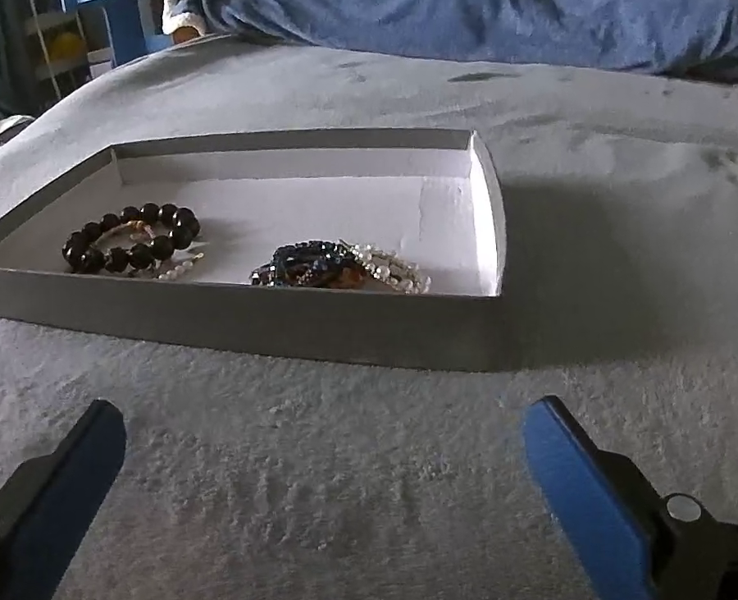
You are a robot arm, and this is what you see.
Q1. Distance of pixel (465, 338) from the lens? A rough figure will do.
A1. About 186 mm.

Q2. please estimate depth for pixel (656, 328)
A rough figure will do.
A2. About 207 mm.

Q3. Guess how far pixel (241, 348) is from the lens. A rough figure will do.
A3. About 208 mm.

